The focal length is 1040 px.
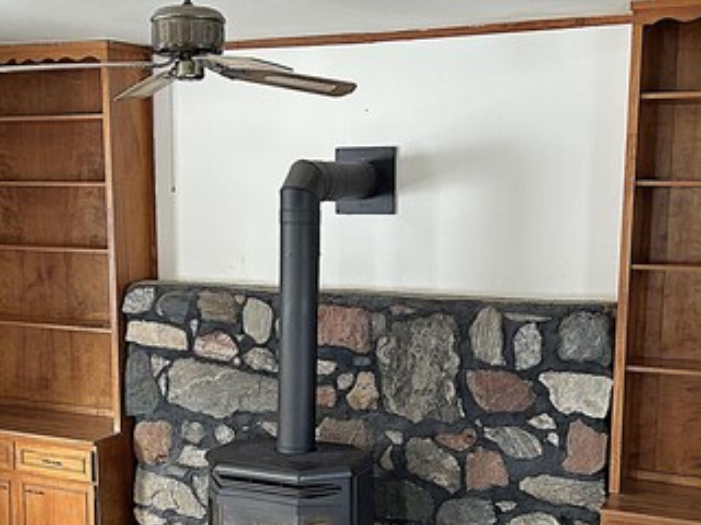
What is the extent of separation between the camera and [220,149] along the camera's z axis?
489cm

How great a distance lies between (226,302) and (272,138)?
0.78 m

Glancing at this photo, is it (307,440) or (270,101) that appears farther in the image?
(270,101)

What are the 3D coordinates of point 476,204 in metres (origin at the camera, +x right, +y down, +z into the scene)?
(0.52, -0.24, 4.34)

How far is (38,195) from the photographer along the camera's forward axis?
17.5 feet

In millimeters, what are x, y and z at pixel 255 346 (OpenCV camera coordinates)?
(-422, 376, 4580)

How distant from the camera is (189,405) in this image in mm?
4734

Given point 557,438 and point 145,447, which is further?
point 145,447

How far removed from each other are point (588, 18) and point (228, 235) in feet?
6.14

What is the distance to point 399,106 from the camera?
176 inches

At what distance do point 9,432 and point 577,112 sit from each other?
9.65 ft

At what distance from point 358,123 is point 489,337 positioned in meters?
1.14

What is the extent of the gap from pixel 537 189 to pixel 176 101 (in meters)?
1.81

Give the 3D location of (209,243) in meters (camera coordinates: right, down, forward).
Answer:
(-0.67, -0.08, 4.95)

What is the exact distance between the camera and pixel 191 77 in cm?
314

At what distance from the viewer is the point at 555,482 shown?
13.1 ft

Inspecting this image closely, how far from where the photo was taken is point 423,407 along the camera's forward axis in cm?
423

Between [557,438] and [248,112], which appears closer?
[557,438]

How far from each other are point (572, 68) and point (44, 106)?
2661 millimetres

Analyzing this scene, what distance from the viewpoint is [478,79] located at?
432 centimetres

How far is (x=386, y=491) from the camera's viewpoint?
4322 millimetres
